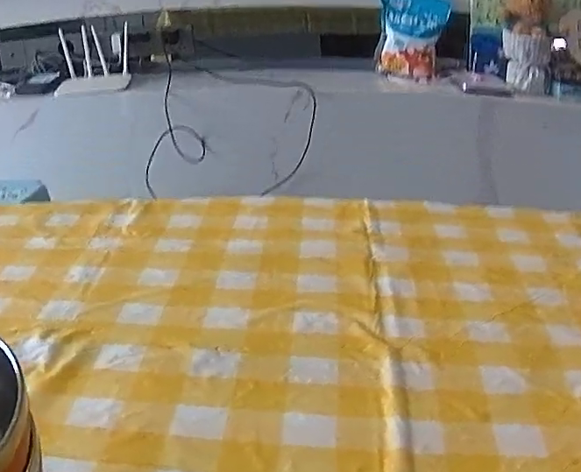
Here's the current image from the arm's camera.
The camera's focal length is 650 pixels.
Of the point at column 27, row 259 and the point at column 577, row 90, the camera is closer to the point at column 27, row 259.
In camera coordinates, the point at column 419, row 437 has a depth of 0.34 m.
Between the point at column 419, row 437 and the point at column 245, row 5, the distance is 1.53 m.
